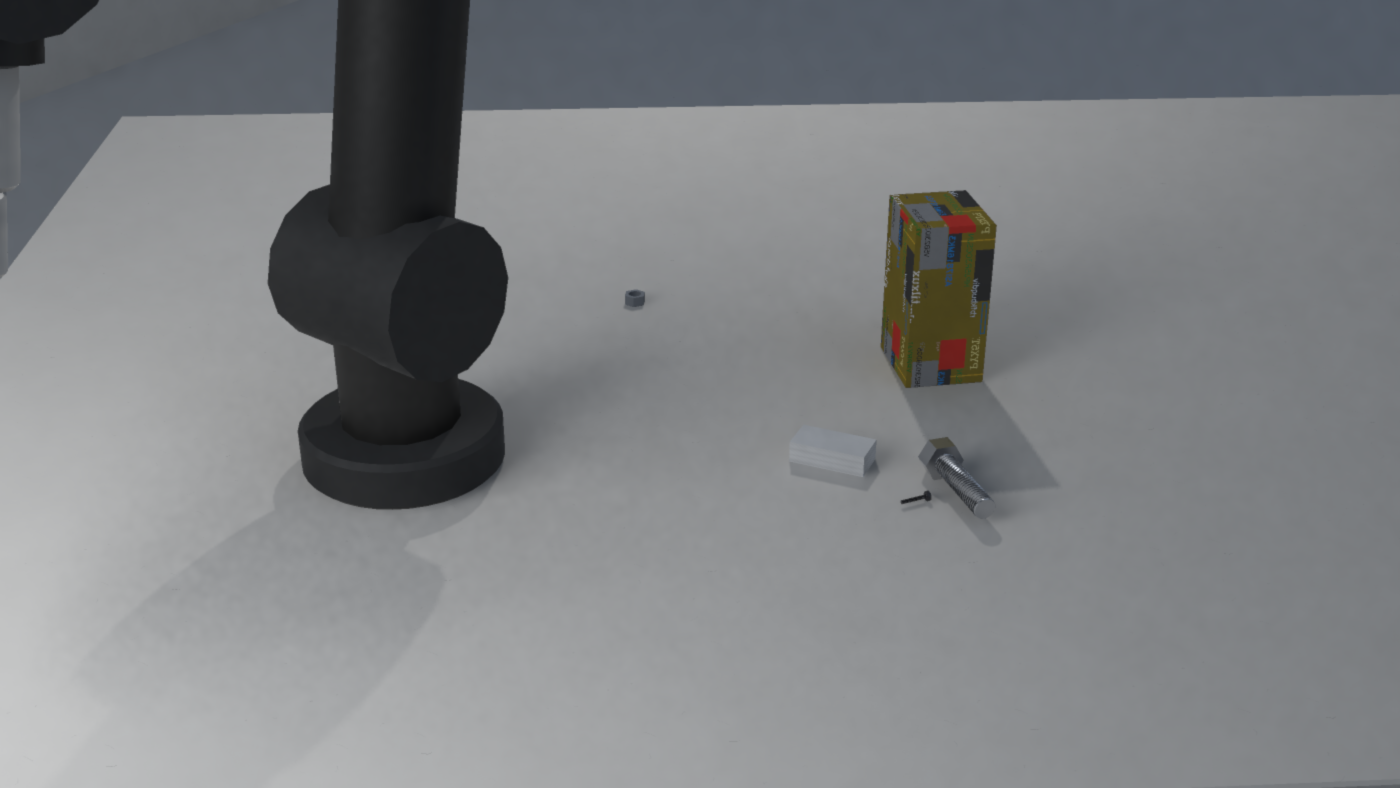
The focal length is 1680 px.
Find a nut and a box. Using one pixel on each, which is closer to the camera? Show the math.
Nut: pixel (634, 298), depth ≈ 141.5 cm
Box: pixel (937, 288), depth ≈ 125.3 cm
Compare the depths: 125.3 < 141.5
Closer to the camera: box
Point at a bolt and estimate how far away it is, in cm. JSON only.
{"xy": [955, 475], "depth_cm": 113.6}
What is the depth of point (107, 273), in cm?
147.8
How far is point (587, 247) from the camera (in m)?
1.53
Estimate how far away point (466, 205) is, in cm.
162.5
